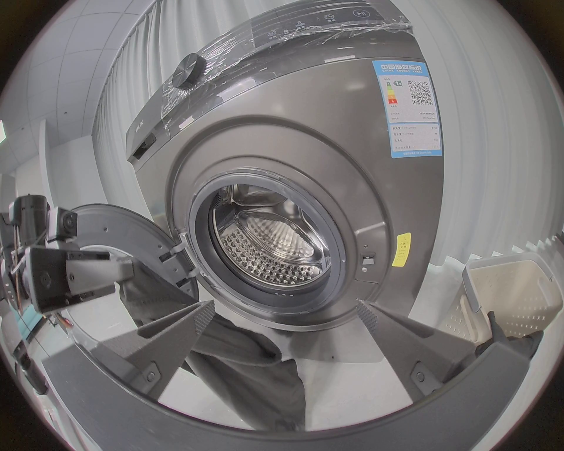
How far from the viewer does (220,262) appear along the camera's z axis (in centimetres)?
38.1

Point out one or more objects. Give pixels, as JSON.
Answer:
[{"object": "garment", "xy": [253, 365]}, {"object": "basket", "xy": [512, 293]}]

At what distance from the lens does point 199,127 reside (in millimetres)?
184

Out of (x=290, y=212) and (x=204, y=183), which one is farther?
(x=290, y=212)

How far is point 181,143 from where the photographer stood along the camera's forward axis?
0.677 ft

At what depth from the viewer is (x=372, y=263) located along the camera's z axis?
204 millimetres

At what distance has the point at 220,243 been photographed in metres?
0.40

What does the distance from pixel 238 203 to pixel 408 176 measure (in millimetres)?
558

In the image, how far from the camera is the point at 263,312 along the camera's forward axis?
0.36 m

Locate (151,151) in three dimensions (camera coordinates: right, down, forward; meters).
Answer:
(-0.272, -0.151, 0.235)

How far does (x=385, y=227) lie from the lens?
175 millimetres

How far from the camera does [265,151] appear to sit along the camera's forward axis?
0.608 ft

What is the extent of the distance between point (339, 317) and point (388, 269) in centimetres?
15.7

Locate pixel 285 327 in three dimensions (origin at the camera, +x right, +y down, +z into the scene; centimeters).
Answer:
(0.7, 26.7, 35.4)

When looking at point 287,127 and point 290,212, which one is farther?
point 290,212

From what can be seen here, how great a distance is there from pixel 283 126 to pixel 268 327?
1.496ft

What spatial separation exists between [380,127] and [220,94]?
0.20 meters

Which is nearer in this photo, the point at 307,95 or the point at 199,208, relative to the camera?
the point at 307,95
